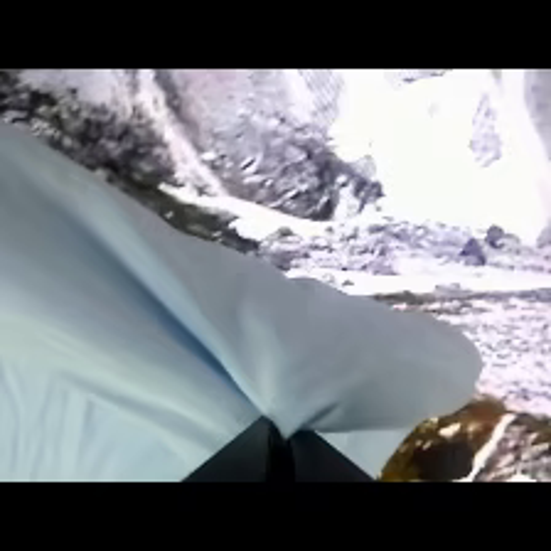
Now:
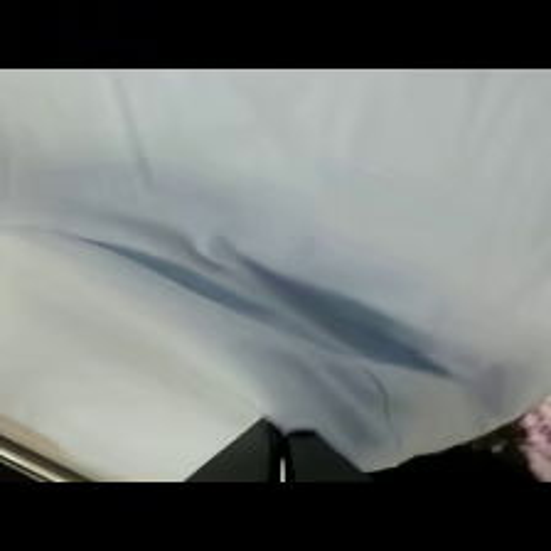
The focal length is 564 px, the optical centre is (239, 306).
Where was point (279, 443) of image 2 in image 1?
on the gripper
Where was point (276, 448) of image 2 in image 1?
on the gripper
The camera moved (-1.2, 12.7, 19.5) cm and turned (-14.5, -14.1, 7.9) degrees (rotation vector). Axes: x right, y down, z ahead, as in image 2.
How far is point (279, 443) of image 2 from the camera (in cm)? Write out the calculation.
Same point in image 1: it moves with the camera, so can't triangulate
Estimated depth ≈ 16.6 cm
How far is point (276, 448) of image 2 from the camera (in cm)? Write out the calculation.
Same point in image 1: it moves with the camera, so can't triangulate
Estimated depth ≈ 16.5 cm
